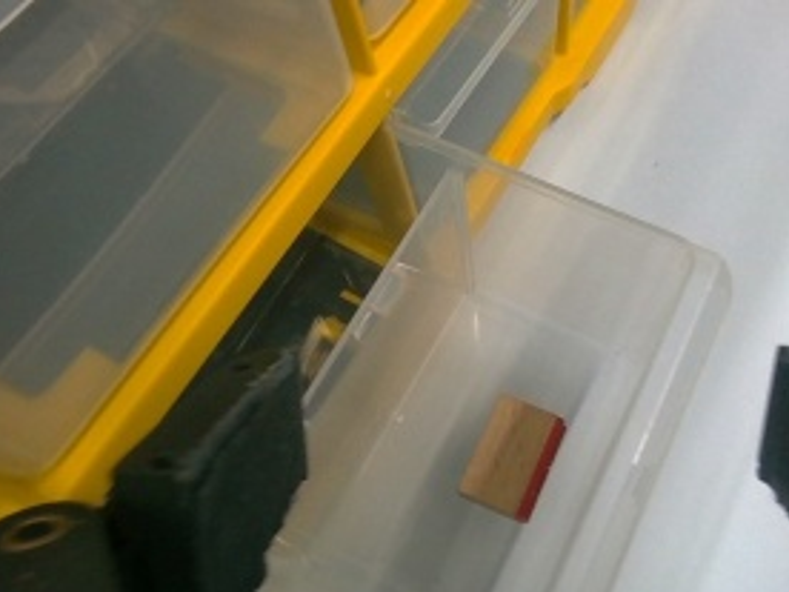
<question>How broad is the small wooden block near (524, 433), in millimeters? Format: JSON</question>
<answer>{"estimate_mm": 24}</answer>
